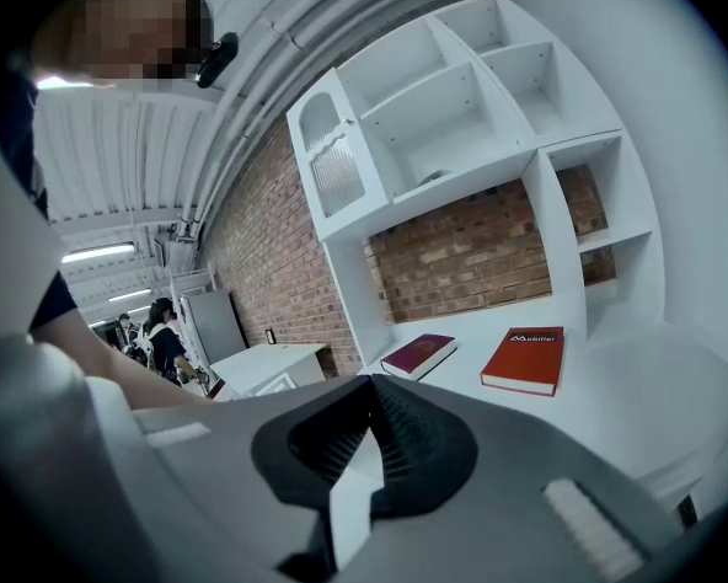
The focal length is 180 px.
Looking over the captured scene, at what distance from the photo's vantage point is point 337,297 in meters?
1.088

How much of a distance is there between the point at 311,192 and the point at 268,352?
4.286ft

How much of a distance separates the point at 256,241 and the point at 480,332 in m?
1.697

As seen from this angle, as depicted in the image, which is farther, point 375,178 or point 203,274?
point 203,274

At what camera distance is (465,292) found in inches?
27.57

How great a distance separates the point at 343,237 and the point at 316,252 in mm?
448

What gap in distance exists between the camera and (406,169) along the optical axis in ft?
2.100

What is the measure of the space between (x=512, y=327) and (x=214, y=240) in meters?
3.032

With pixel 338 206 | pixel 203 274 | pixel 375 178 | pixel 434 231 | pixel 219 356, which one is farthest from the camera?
pixel 203 274

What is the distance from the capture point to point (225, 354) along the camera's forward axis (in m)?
1.791

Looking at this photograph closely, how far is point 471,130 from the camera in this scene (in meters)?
0.471

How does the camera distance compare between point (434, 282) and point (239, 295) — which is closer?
point (434, 282)

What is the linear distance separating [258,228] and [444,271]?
1.449 meters

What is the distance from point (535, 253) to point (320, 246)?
1.047 metres

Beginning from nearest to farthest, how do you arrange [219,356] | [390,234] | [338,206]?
[338,206], [390,234], [219,356]

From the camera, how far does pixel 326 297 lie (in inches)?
44.74

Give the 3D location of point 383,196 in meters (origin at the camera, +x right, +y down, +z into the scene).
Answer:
(0.051, -0.262, 0.473)

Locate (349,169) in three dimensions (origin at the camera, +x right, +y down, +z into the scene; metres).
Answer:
(-0.048, -0.385, 0.521)

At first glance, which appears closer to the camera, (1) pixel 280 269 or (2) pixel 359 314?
(2) pixel 359 314

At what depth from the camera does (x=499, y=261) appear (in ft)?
1.964

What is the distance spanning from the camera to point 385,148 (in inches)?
23.02

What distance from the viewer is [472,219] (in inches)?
24.22

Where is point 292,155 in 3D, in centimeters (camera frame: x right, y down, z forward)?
(-49.0, -89.6, 102.7)
